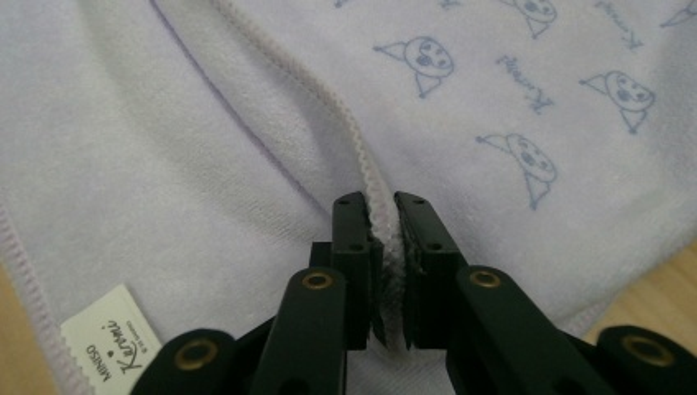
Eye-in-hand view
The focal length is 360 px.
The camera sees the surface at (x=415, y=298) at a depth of 7.6 centimeters.
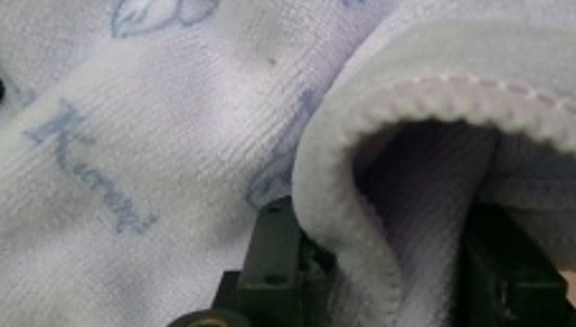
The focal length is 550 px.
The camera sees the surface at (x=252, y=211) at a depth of 10.4 centimeters.
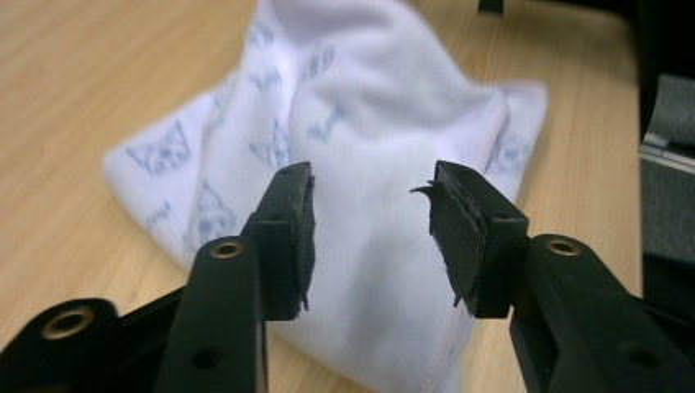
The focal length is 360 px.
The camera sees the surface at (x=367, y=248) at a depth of 17.1 centimeters.
